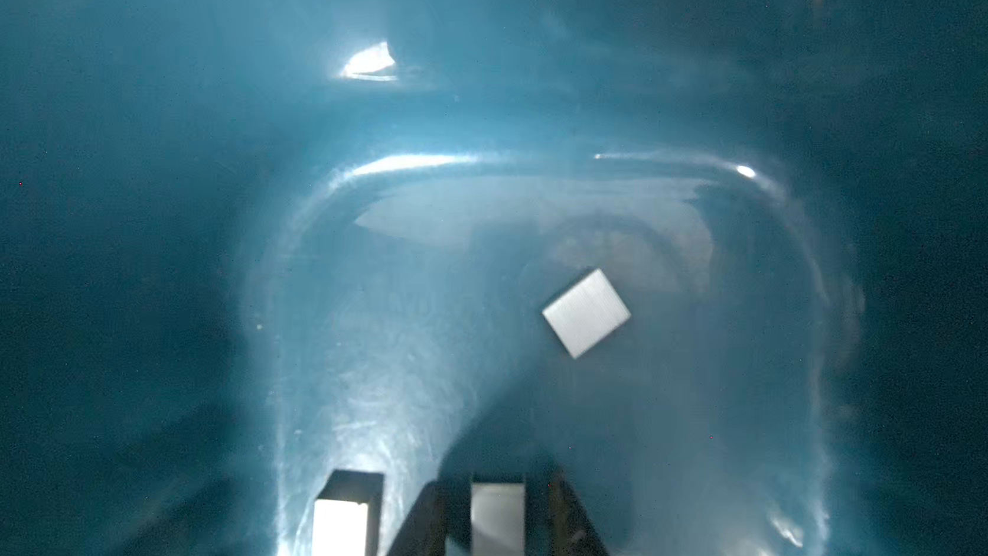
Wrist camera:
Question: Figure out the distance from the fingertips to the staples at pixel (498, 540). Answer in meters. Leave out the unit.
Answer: 0.007

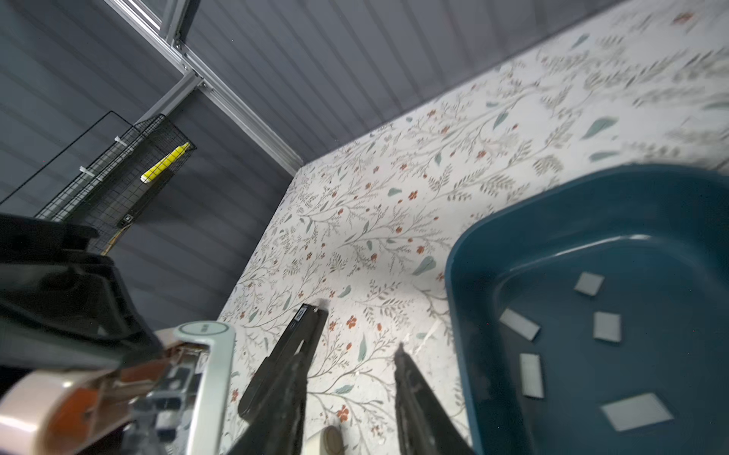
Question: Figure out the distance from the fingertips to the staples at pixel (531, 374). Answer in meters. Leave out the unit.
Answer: 0.177

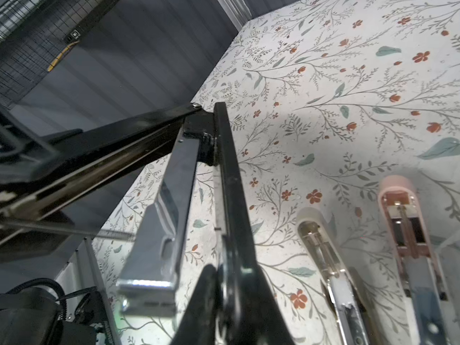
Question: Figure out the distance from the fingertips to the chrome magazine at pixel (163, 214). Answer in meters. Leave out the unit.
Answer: 0.036

